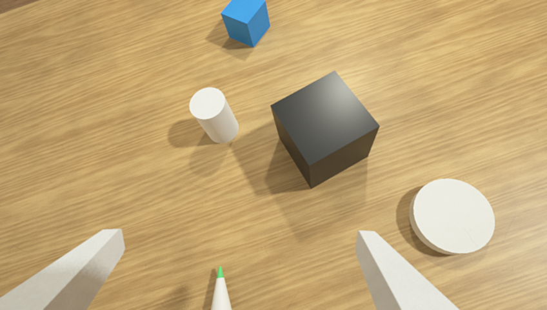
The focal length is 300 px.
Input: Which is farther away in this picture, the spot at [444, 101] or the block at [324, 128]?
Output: The spot at [444, 101]
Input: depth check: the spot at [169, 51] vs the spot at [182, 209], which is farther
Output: The spot at [169, 51]
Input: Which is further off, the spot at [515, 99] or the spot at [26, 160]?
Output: The spot at [26, 160]
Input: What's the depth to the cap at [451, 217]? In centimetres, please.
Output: 21.9 centimetres
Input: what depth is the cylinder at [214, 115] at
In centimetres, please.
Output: 24.0 centimetres
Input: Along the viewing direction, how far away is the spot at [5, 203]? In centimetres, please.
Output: 29.0 centimetres
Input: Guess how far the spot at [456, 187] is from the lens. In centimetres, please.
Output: 22.6 centimetres
